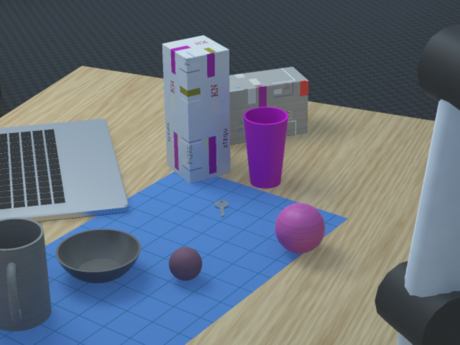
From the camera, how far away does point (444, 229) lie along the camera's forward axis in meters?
0.97

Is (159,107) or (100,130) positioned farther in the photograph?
(159,107)

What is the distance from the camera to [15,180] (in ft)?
5.25

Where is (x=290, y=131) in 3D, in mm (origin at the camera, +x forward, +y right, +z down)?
(1763, 100, -67)

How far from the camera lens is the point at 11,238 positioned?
4.262 ft

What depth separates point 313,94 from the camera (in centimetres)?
354.5

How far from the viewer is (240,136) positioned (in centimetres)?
173.5

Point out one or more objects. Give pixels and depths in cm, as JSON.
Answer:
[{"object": "key", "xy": [221, 206], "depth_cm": 154.0}, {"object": "mug", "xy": [23, 275], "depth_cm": 124.2}]

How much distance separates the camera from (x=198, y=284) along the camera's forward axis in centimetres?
136.0

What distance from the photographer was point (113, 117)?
6.039 ft

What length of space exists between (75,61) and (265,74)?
2188 mm

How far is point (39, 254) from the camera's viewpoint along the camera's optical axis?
1251 millimetres

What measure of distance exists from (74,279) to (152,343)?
179 millimetres

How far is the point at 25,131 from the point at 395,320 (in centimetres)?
91.2

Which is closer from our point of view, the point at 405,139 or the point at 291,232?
the point at 291,232

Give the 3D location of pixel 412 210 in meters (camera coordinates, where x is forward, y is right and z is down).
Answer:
(1.533, 0.262, 0.054)

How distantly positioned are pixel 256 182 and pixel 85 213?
260mm

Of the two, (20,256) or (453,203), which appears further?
(20,256)
